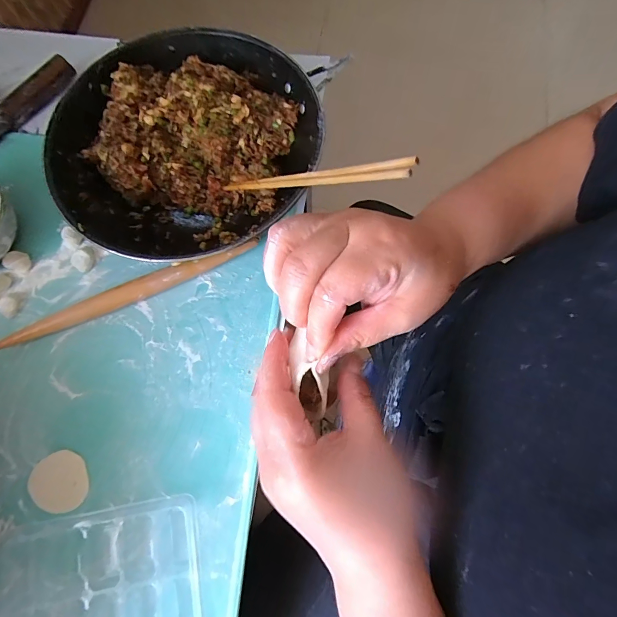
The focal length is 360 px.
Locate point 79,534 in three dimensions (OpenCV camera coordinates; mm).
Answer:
(-233, 230, 364)

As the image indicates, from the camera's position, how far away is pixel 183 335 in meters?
0.436

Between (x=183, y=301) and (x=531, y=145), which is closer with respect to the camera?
(x=531, y=145)

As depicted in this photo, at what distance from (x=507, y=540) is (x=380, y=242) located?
0.148m

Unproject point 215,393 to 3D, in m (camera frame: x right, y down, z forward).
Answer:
(-0.107, 0.098, 0.415)

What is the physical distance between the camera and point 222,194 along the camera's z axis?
0.467 meters

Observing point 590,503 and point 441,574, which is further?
point 441,574

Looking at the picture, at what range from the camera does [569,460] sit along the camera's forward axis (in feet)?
0.524

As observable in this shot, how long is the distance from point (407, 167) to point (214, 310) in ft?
0.898

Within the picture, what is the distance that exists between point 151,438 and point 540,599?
0.377 meters

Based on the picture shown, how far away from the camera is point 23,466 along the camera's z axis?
399 millimetres

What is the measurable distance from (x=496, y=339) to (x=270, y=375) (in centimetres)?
13.2

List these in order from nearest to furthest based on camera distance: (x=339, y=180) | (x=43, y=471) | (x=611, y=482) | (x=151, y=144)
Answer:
(x=611, y=482), (x=339, y=180), (x=43, y=471), (x=151, y=144)

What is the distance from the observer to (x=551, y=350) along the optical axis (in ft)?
0.590

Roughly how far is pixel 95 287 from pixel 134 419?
0.578 ft

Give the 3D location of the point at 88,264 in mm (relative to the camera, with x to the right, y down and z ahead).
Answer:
(-279, -56, 455)

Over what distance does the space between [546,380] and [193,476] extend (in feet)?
1.166

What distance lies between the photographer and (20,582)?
1.202 ft

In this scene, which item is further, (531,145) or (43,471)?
(43,471)

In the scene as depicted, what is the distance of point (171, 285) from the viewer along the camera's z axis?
0.439 meters

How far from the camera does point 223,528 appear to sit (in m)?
0.379

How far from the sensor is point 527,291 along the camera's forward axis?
20.7cm

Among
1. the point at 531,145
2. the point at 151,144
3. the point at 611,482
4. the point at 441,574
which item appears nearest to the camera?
the point at 611,482
